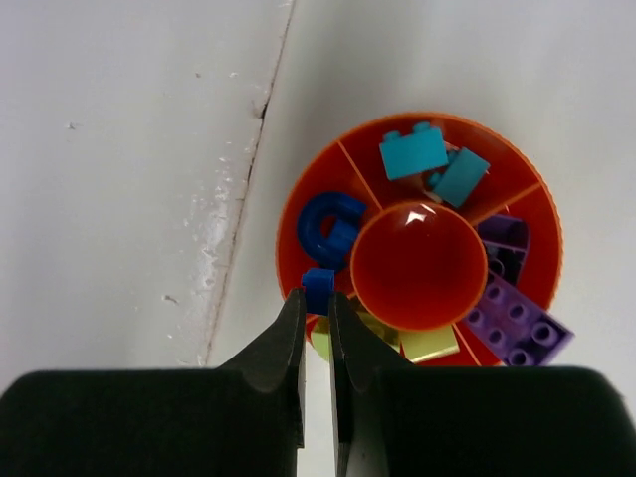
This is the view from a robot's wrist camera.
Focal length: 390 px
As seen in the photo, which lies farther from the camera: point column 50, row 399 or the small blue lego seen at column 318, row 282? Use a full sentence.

Comparing the small blue lego seen at column 318, row 282 and point column 50, row 399, the more distant object is the small blue lego seen at column 318, row 282.

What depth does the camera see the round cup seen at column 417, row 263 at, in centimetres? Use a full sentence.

The estimated depth of the round cup seen at column 417, row 263 from the camera is 20.5 cm.

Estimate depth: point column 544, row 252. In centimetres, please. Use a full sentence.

In this image, the depth of point column 544, row 252 is roughly 20.1 cm.

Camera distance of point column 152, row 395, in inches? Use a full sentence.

From the lens, point column 152, row 395 is about 1.3 in away.

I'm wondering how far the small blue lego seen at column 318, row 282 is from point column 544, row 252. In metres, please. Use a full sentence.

As the crow flies, point column 544, row 252 to the small blue lego seen at column 318, row 282 is 0.130 m.

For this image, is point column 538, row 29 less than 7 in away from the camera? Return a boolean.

False

